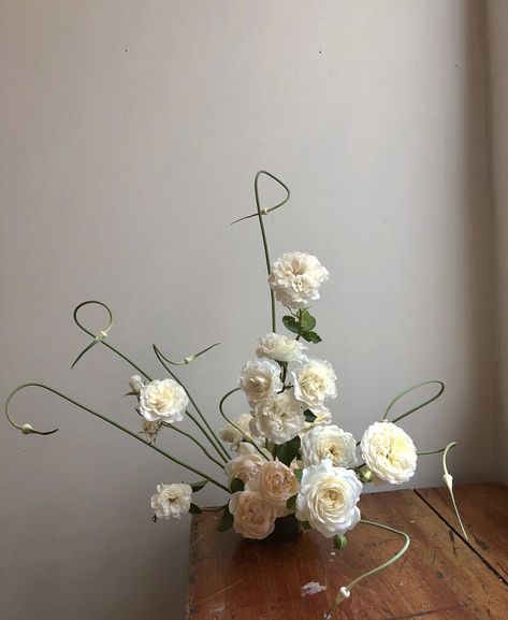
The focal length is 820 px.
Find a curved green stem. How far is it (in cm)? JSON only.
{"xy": [104, 418], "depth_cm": 102.4}
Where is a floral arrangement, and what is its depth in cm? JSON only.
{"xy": [273, 426], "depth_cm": 95.6}
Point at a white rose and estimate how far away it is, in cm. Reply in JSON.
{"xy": [329, 499], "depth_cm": 92.4}
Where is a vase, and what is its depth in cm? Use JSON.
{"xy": [284, 531], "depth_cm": 105.6}
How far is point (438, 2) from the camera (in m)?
1.243
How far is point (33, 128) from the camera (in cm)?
120.7
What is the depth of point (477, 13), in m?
1.249
